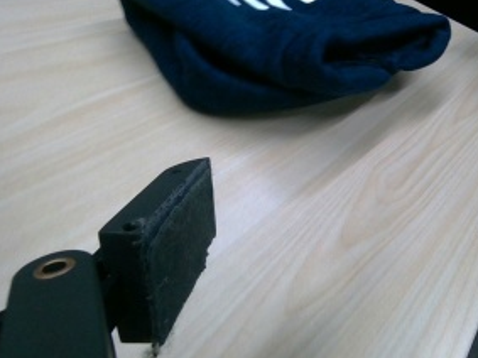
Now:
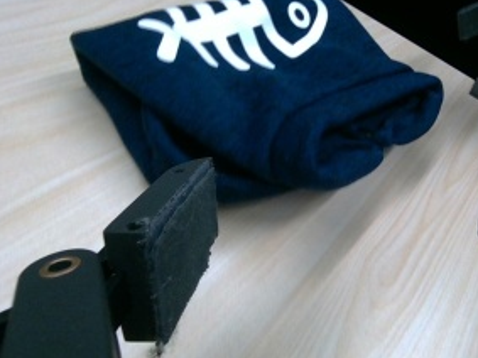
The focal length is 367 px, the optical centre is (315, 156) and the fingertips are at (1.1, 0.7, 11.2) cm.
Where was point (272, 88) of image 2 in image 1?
[286, 16]
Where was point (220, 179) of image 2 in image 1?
[239, 85]
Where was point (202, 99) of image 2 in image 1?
[224, 21]
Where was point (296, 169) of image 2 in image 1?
[303, 67]
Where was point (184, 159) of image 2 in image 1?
[208, 69]
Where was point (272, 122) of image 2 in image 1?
[285, 36]
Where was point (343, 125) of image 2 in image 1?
[350, 46]
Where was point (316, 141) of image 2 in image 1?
[322, 43]
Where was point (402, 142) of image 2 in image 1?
[409, 68]
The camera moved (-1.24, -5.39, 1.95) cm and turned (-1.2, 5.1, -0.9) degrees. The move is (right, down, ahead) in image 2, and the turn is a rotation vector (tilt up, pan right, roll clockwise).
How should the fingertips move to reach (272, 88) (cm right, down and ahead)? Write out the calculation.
Same point in image 1: (286, 16)
Lens distortion: small
With the camera's turn undone = (286, 16) rotated by (1.2, -5.1, 0.9) degrees = (255, 5)
Disparity in y = 5 - 88 = -83 px
Pixels from centre = 5 - 156 = -151 px
Depth = (focal length * move down - pixels from centre * move ahead) / disparity = (367 * (-5.39) - (-151) * 1.95) / (-83) = (-1978.13 - (-294.45)) / (-83) = -1683.68 / (-83) = 20.3 cm
Right of the camera = (x - centre x) * depth / focal length = (272 - 315) * 20.3 / 367 = -2.4 cm
Down from the camera = (y - centre y) * depth / focal length = (88 - 156) * 20.3 / 367 = -3.8 cm
From the fingertips = (right, down, depth) - fingertips = (-2.4, -3.8, 20.3) - (1.1, 0.7, 11.2) = (-3.5, -4.5, 9.1) cm
Would closing now pinch that exact spot? no
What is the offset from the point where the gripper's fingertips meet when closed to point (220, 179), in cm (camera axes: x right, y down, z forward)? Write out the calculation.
Same point in image 1: (239, 85)
Lens distortion: small
With the camera's turn undone = (239, 85) rotated by (1.2, -5.1, 0.9) degrees = (205, 74)
Disparity in y = 74 - 179 = -105 px
Pixels from centre = 74 - 156 = -82 px
Depth = (focal length * move down - pixels from centre * move ahead) / disparity = (367 * (-5.39) - (-82) * 1.95) / (-105) = (-1978.13 - (-159.9)) / (-105) = -1818.23 / (-105) = 17.3 cm
Right of the camera = (x - centre x) * depth / focal length = (220 - 315) * 17.3 / 367 = -4.5 cm
Down from the camera = (y - centre y) * depth / focal length = (179 - 156) * 17.3 / 367 = 1.1 cm
From the fingertips = (right, down, depth) - fingertips = (-4.5, 1.1, 17.3) - (1.1, 0.7, 11.2) = (-5.6, 0.4, 6.1) cm
Would closing now pinch that exact spot? no
